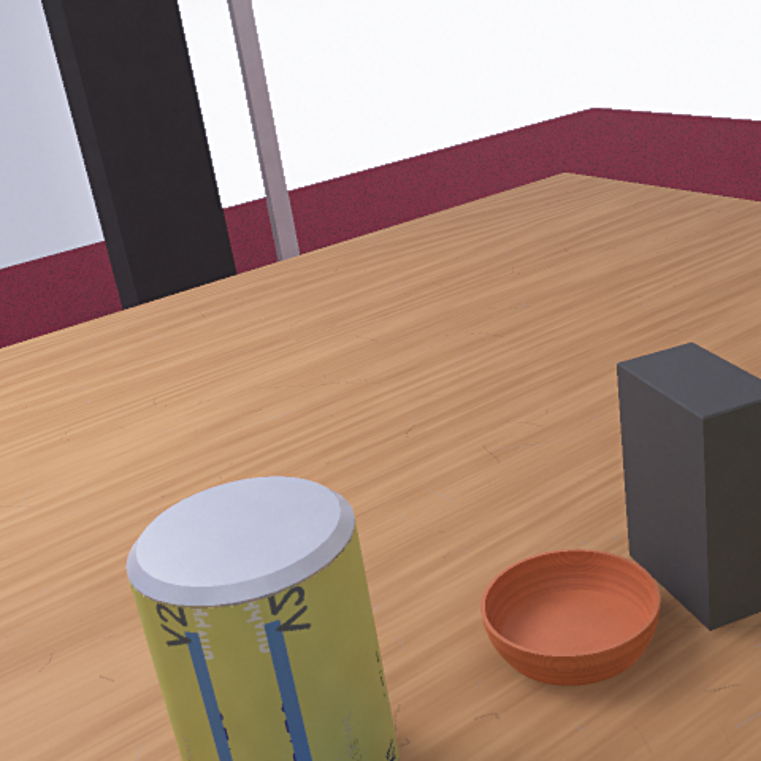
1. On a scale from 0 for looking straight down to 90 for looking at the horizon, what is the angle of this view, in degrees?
approximately 67 deg
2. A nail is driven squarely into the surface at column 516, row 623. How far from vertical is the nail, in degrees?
approximately 1 deg
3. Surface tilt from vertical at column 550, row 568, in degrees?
approximately 12 deg
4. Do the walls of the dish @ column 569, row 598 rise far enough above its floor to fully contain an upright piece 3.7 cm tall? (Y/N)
N
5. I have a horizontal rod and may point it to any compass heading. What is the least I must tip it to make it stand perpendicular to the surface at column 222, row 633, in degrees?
approximately 0 deg
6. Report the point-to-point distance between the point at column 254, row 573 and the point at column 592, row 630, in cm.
approximately 17.9 cm
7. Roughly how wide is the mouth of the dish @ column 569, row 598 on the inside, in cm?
approximately 7.1 cm
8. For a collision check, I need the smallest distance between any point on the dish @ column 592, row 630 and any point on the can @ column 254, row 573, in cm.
approximately 5.3 cm
